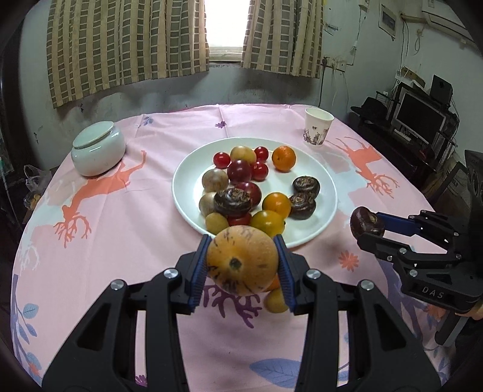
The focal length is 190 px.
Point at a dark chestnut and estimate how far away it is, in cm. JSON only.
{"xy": [232, 202], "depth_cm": 20.9}
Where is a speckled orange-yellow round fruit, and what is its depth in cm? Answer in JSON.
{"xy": [242, 256], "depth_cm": 9.2}
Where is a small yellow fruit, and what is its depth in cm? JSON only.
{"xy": [274, 302], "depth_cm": 16.1}
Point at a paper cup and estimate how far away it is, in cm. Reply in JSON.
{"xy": [319, 120], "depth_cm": 36.2}
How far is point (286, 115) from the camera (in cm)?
53.4
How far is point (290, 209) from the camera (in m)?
0.237
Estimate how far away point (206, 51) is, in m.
0.717
